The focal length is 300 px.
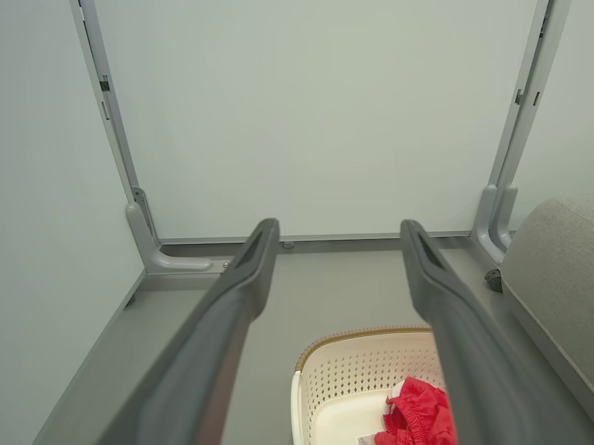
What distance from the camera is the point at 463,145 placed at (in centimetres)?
75.7

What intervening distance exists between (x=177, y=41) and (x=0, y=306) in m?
0.553

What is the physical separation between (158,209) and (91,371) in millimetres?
392

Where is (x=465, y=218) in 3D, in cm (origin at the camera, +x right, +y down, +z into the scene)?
(51.2, -1.2, 87.3)

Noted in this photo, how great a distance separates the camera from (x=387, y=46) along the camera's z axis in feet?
2.106

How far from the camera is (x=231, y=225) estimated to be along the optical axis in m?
0.872

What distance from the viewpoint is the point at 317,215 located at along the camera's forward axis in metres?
0.859

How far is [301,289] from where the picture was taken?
0.816m

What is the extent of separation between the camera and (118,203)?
667mm

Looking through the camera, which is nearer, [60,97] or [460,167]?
[60,97]

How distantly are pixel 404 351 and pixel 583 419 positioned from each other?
0.347 meters

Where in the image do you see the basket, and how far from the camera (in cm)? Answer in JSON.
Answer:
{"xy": [343, 371], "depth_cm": 52.7}

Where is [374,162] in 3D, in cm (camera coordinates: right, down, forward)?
(20.5, -15.7, 77.9)

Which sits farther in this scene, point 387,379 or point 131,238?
point 131,238

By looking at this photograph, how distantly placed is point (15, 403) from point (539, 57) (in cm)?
117.8

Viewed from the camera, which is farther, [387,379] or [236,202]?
[236,202]

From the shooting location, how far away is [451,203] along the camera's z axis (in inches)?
33.26

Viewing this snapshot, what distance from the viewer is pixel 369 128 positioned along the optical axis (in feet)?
2.411
